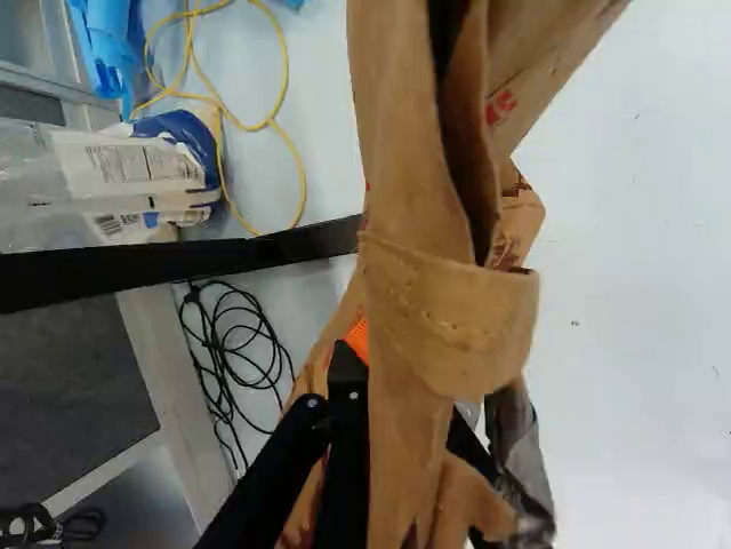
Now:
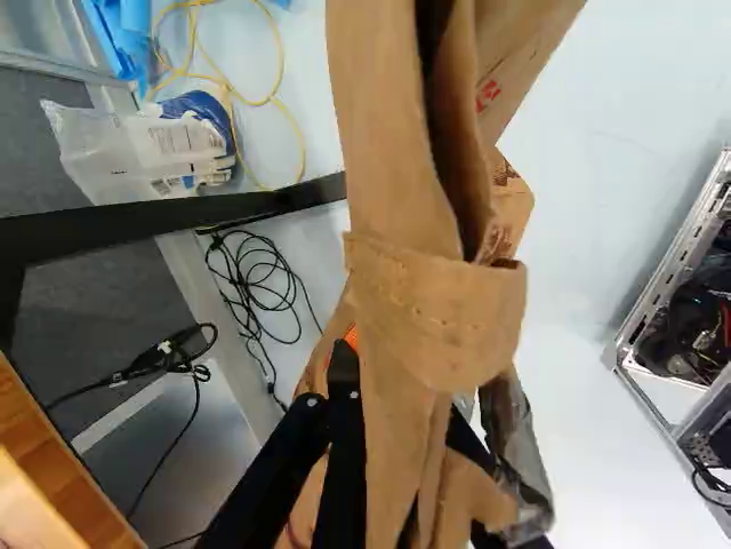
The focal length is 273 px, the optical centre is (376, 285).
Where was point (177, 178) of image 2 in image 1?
[135, 215]
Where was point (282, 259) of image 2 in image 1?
[267, 323]
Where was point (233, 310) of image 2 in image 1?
[203, 380]
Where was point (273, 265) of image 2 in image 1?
[255, 331]
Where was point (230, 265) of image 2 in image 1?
[205, 324]
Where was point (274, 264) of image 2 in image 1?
[257, 329]
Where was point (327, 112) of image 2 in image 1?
[338, 140]
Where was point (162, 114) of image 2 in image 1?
[131, 135]
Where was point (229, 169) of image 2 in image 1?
[207, 206]
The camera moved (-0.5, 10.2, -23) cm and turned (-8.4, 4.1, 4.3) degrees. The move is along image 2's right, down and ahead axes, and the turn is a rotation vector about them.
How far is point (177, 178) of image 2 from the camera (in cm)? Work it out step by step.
In image 1: (135, 215)
Lens distortion: small
Corrected for the turn = (135, 215) rotated by (8.4, -4.1, -4.3) degrees = (78, 185)
Disparity in x = 78 - 177 = -99 px
Pixels from centre = 78 - 376 = -298 px
Depth = (focal length * move right - pixels from centre * move ahead) / disparity = (273 * (-0.5) - (-298) * (-23)) / (-99) = (-136.5 - 6854) / (-99) = -6990.5 / (-99) = 70.6 cm
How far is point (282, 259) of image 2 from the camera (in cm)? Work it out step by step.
In image 1: (267, 323)
Lens distortion: small
Corrected for the turn = (267, 323) rotated by (8.4, -4.1, -4.3) degrees = (247, 292)
Disparity in x = 247 - 282 = -35 px
Pixels from centre = 247 - 376 = -129 px
Depth = (focal length * move right - pixels from centre * move ahead) / disparity = (273 * (-0.5) - (-129) * (-23)) / (-35) = (-136.5 - 2967) / (-35) = -3103.5 / (-35) = 88.7 cm
